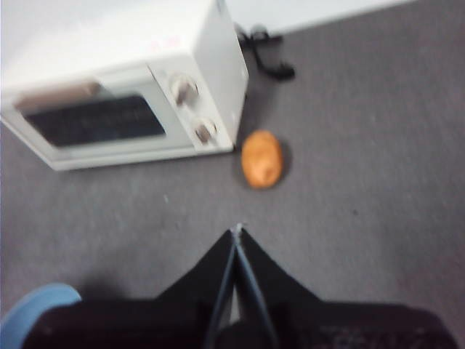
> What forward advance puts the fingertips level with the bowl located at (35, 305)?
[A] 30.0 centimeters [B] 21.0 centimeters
[B]
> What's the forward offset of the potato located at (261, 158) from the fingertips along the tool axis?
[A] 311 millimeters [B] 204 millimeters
[A]
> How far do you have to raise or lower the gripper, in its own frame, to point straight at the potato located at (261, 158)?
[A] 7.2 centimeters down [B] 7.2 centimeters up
[A]
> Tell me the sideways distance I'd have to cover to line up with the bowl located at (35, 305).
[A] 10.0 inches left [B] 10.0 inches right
[A]
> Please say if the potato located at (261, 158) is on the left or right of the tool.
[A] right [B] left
[A]
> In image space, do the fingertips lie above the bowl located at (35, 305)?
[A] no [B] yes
[B]
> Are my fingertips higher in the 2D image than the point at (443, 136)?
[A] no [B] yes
[A]
